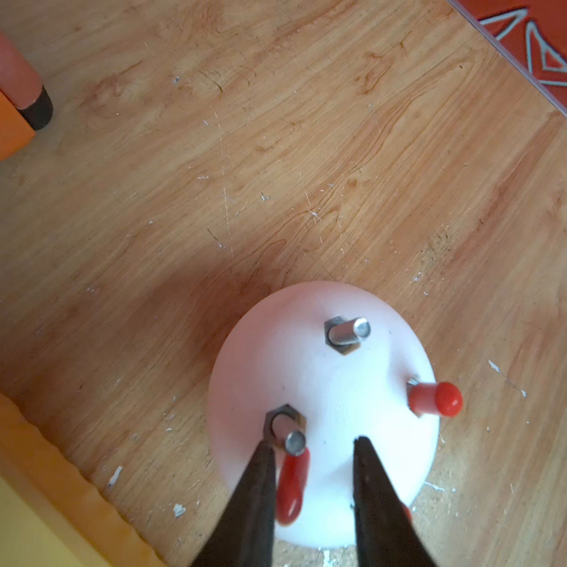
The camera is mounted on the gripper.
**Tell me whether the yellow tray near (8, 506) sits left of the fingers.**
Yep

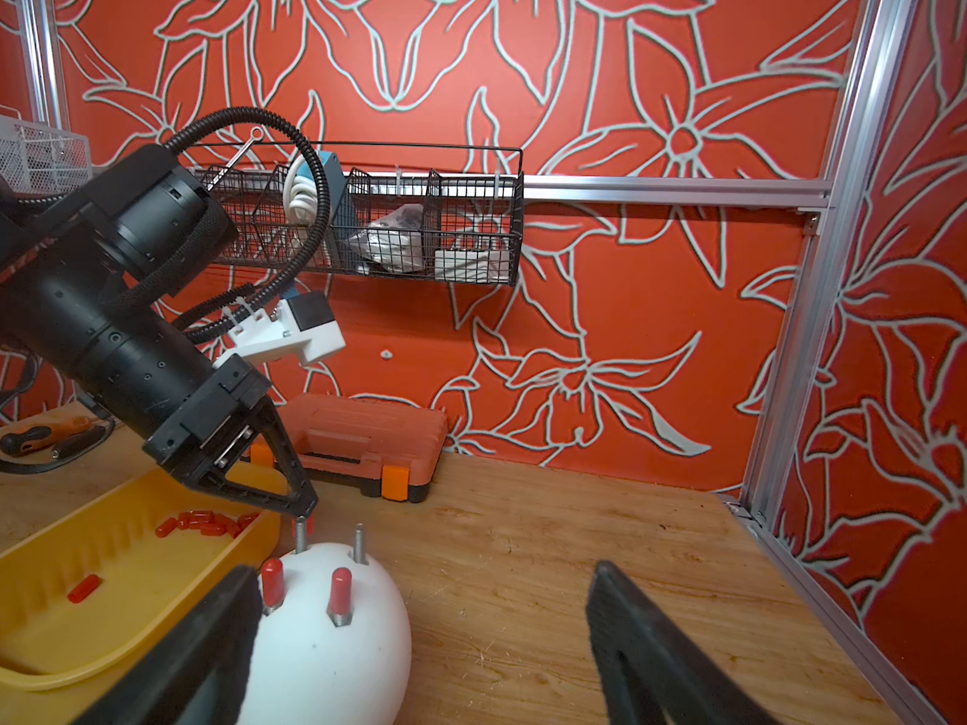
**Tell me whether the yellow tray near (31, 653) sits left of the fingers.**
Yep

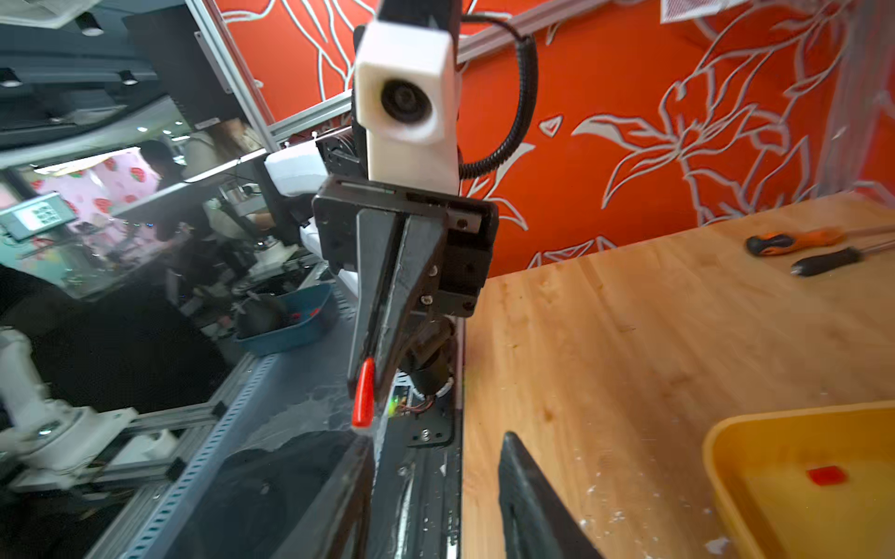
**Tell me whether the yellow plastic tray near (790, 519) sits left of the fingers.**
Nope

